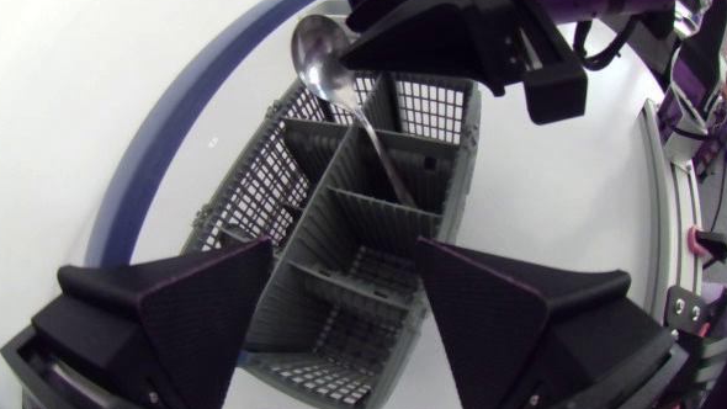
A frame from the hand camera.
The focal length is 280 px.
depth of the spot at pixel (152, 198)
(Unit: meters) Format: JSON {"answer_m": 0.060}
depth of the spot at pixel (415, 168)
(Unit: meters) Format: JSON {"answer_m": 0.193}
depth of the spot at pixel (295, 270)
(Unit: meters) Format: JSON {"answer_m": 0.157}
depth of the spot at pixel (325, 176)
(Unit: meters) Format: JSON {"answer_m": 0.168}
depth of the spot at pixel (258, 152)
(Unit: meters) Format: JSON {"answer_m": 0.195}
depth of the spot at pixel (536, 152)
(Unit: meters) Format: JSON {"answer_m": 0.269}
